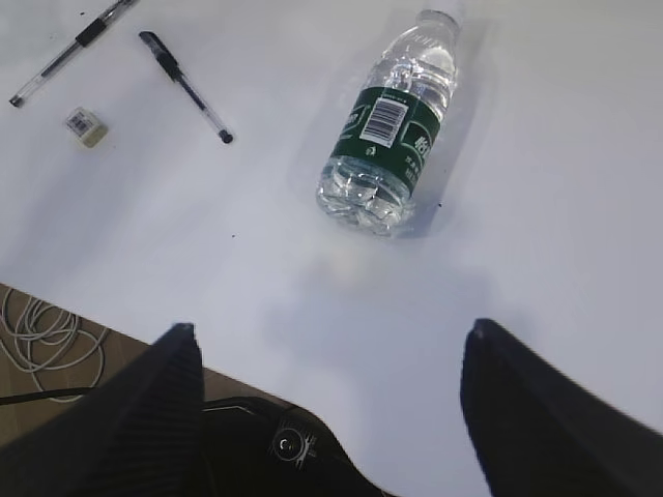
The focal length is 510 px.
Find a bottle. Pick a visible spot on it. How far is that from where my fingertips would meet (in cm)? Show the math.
Where the fingertips would meet: pixel (328, 335), depth ≈ 12.1 cm
Bottle: pixel (371, 171), depth ≈ 31.3 cm
Forward = object depth - fingertip depth = 31.3 - 12.1 = 19.2 cm
Right of the fingertips ≈ 2.5 cm
Down from the fingertips ≈ -6.1 cm
Straight-line distance = √(forward² + right² + down²) = √(19.2² + 2.5² + (-6.1)²) = 20.3 cm
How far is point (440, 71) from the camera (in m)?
0.347
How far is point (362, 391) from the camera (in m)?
0.323
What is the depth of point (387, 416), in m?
0.315
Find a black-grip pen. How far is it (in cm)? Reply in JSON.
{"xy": [164, 57], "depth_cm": 45.0}
